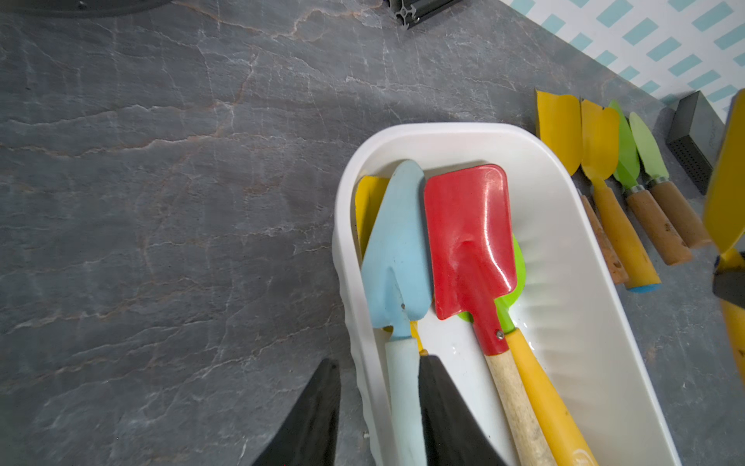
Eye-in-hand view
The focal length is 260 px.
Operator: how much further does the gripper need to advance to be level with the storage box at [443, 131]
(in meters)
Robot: 0.092 m
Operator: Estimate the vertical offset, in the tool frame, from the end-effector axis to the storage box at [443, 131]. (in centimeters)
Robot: 6.7 cm up
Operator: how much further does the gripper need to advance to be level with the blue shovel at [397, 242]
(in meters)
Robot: 0.071 m
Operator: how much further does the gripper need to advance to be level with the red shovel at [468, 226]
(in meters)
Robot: 0.098 m
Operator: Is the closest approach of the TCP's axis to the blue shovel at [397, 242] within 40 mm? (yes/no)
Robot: Yes
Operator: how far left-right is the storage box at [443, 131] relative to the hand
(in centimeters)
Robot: 3.9 cm to the right
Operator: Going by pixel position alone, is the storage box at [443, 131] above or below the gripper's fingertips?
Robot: Above
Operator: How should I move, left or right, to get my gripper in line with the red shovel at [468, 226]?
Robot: Right
